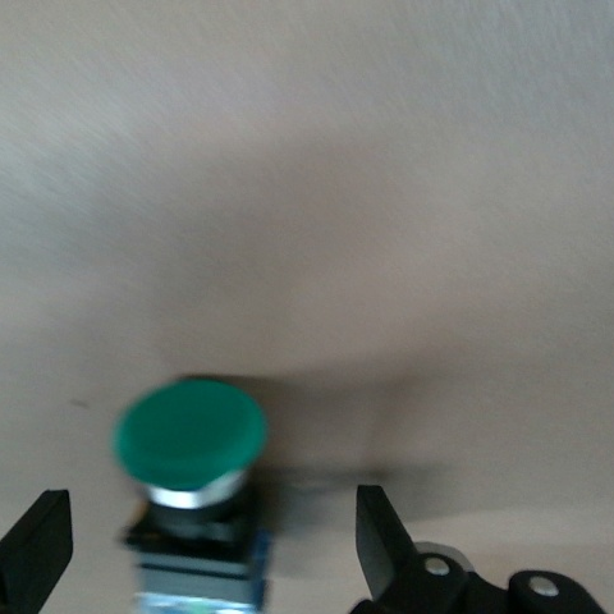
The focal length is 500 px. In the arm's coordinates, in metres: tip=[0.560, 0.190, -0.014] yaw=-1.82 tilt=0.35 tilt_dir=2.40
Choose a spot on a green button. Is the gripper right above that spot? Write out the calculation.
Green button: pixel (189, 436)
Where the gripper would land: (215, 500)
Gap right in the picture: about 0.001 m
Gap up in the picture: about 0.047 m
Picture right, in the arm's axes = (cos(yaw), sin(yaw)) = (cos(-1.82), sin(-1.82)) = (-0.247, -0.969)
Picture up, in the arm's axes = (-sin(yaw), cos(yaw)) = (0.969, -0.247)
Move = gap right * picture right + gap up * picture up = 0.001 * (-0.247, -0.969) + 0.047 * (0.969, -0.247) = (0.045, -0.013) m
New position = tip + move = (0.560, 0.190) + (0.045, -0.013) = (0.605, 0.177) m
Distance to move = sqrt(0.045^2 + (-0.013)^2) = 0.047 m
Lined up (within 0.02 m)? 0.047 >= 0.02, so no
